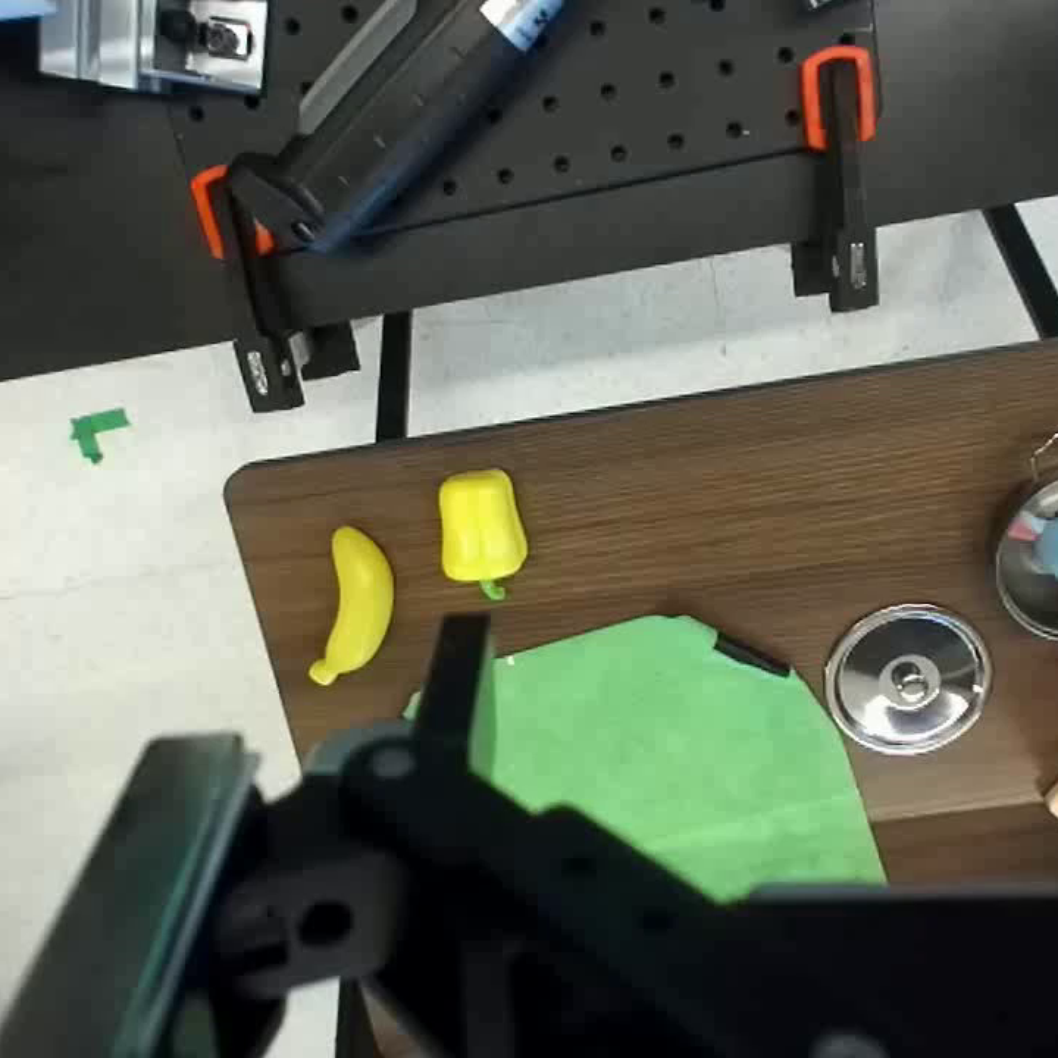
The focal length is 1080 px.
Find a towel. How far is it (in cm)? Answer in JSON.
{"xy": [667, 736], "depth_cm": 64.1}
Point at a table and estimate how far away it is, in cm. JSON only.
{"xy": [726, 485], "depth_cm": 60.0}
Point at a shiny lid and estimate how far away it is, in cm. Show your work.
Pixel: (907, 681)
Edges: (825, 680), (989, 680)
Size in pixels = 989 - 825 = 164 px
Physical size ≈ 9.6 cm
Distance = focal length * physical size / size in pixels = 1080 * 9.6 / 164 = 63.2 cm
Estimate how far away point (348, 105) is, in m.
0.461
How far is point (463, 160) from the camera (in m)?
0.501
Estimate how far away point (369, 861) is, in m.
0.109
